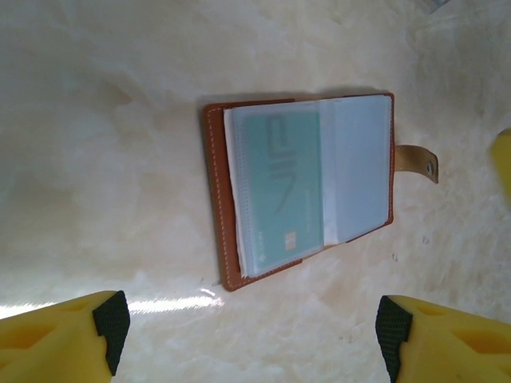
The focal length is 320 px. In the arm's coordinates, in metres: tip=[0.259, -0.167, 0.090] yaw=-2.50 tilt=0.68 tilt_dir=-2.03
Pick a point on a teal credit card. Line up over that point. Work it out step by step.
Teal credit card: pixel (275, 136)
Going straight down, the gripper lands at: (160, 241)
Offset right in the picture ≈ 0.062 m
Offset up in the picture ≈ 0.053 m
Picture right, in the arm's axes = (cos(yaw), sin(yaw)) = (cos(-2.50), sin(-2.50)) = (-0.801, -0.598)
Picture up, in the arm's axes = (-sin(yaw), cos(yaw)) = (0.598, -0.801)
Move = offset right × picture right + offset up × picture up = 0.062 × (-0.801, -0.598) + 0.053 × (0.598, -0.801) = (-0.018, -0.080) m
New position = tip + move = (0.259, -0.167) + (-0.018, -0.080) = (0.241, -0.247) m
Distance to move = √((-0.018)² + (-0.080)²) = 0.082 m
Lined up already (within 0.02 m)? 0.082 ≥ 0.02, so no
